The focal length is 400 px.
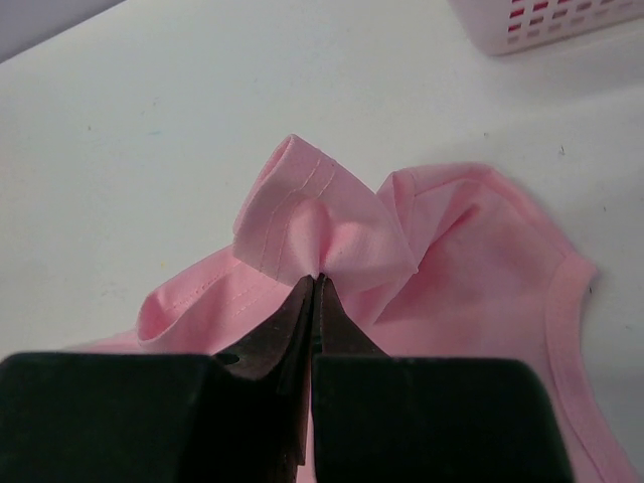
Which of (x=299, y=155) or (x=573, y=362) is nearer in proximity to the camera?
(x=299, y=155)

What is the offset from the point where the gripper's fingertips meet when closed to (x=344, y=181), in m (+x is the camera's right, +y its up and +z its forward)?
(0.010, 0.039, -0.011)

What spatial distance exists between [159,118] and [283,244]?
258mm

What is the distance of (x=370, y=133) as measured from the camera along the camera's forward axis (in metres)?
0.26

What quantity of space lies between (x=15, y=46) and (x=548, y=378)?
619mm

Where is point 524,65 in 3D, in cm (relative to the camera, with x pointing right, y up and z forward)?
(11.5, 10.3, 23.2)

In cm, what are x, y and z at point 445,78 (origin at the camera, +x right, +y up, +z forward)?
(7.3, 10.2, 24.9)

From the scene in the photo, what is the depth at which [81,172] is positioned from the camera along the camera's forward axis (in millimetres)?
365

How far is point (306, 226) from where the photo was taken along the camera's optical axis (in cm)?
14.3

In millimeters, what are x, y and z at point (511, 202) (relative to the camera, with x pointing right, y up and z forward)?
(99, 20, 215)

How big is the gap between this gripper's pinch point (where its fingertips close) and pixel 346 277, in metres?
0.01

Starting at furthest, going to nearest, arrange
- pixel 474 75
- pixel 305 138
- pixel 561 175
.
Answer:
pixel 305 138, pixel 474 75, pixel 561 175

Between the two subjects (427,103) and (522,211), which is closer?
(522,211)

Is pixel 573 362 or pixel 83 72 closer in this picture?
pixel 573 362

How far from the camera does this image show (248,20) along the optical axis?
13.06 inches

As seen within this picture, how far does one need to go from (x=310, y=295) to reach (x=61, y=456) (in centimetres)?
9.7

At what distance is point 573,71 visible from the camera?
22.1 centimetres

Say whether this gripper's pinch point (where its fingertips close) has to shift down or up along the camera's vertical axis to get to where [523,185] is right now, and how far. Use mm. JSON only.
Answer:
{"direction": "up", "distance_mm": 48}

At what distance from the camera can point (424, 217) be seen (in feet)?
0.71

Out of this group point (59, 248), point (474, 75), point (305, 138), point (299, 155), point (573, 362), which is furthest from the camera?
point (59, 248)

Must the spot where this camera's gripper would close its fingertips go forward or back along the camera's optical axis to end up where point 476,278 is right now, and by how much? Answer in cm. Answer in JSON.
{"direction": "forward", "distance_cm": 6.3}

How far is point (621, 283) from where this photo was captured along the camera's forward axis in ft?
0.61

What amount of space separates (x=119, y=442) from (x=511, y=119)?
0.808 ft

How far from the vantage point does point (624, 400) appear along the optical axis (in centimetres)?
17.5

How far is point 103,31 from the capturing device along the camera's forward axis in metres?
0.41

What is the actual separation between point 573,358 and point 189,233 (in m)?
0.25

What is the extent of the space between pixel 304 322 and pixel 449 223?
0.471 feet
